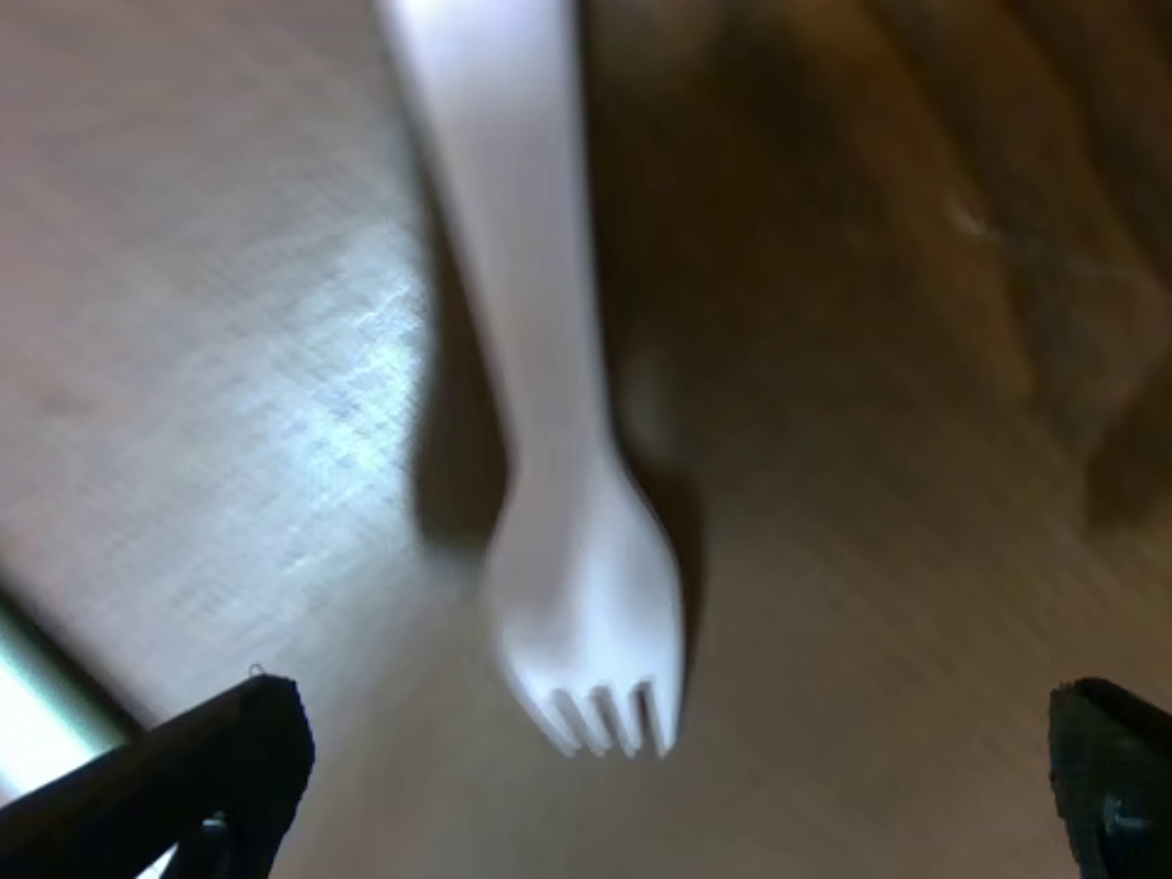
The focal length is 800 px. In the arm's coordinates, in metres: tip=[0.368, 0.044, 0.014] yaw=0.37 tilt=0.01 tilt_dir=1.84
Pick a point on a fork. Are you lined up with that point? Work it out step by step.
Fork: at (579, 560)
Where the gripper would land: (659, 614)
Error right in the image ~ -0.011 m
Error up in the image ~ 0.008 m
Image right, in the arm's axes = (cos(yaw), sin(yaw)) = (cos(0.37), sin(0.37)) = (0.932, 0.362)
Image up, in the arm's axes = (-sin(yaw), cos(yaw)) = (-0.362, 0.932)
Move = error right * image right + error up * image up = -0.011 * (0.932, 0.362) + 0.008 * (-0.362, 0.932) = (-0.013, 0.003) m
Goal = tip + move = (0.368, 0.044) + (-0.013, 0.003) = (0.355, 0.047) m
Distance to move = sqrt((-0.013)**2 + 0.003**2) = 0.013 m
Lined up (within 0.02 m)? 0.013 < 0.02, so yes
